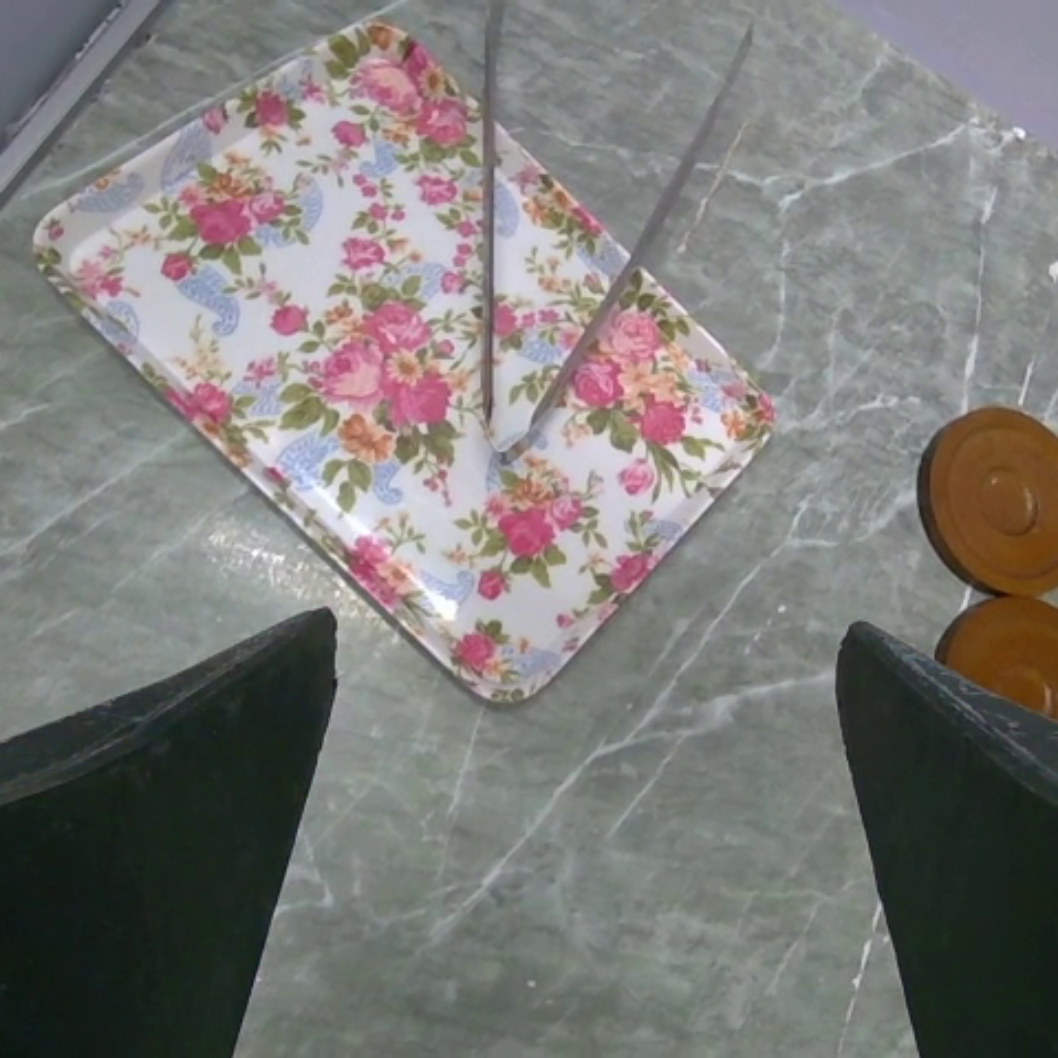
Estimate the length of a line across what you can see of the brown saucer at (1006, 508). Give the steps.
True size: about 10.9 cm
Opposite edges: (961, 417), (1047, 590)
Apparent size = sqrt((1047 - 961)^2 + (590 - 417)^2) = 193 px
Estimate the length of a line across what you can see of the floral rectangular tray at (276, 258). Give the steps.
True size: about 29.8 cm
Opposite edges: (194, 122), (646, 574)
Apparent size = sqrt((646 - 194)^2 + (574 - 122)^2) = 639 px
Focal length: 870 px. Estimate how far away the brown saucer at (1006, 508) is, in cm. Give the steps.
Depth = focal length * true size / apparent size = 870 * 10.9 / 193 = 49.1 cm
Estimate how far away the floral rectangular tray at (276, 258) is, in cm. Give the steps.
Depth = focal length * true size / apparent size = 870 * 29.8 / 639 = 40.6 cm
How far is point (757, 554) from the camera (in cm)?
44.5
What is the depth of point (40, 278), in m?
0.38
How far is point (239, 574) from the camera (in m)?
0.37
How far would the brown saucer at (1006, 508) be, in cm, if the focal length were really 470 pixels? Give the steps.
Depth = focal length * true size / apparent size = 470 * 10.9 / 193 = 26.5 cm
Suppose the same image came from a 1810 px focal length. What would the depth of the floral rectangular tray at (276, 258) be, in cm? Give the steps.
Depth = focal length * true size / apparent size = 1810 * 29.8 / 639 = 84.4 cm
